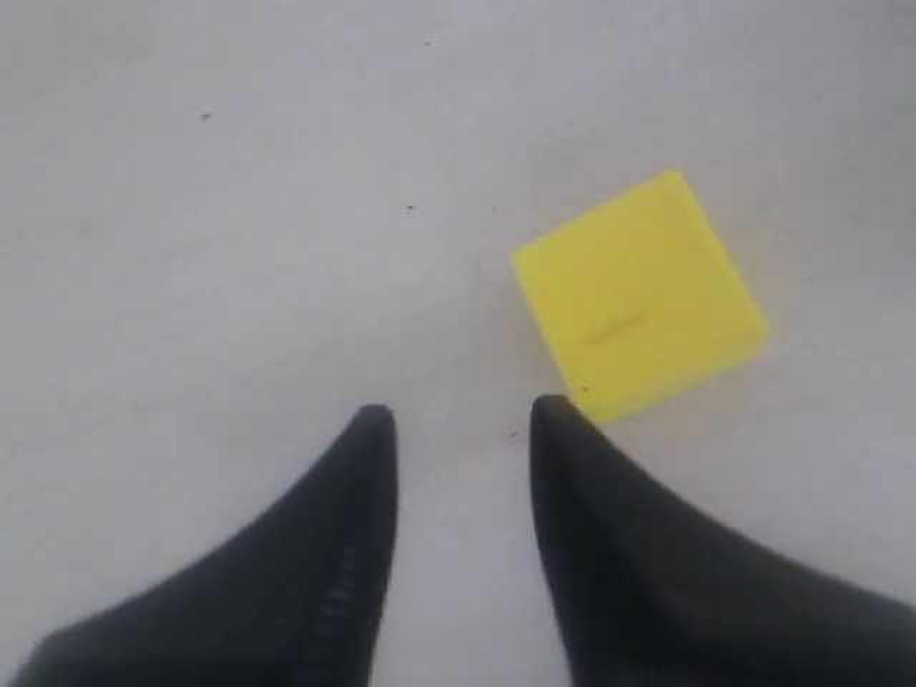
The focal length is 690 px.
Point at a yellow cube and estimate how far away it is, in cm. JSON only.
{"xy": [640, 301], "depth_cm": 22.5}
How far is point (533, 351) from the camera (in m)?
0.29
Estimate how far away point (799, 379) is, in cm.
25.7
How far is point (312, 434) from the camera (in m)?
0.31
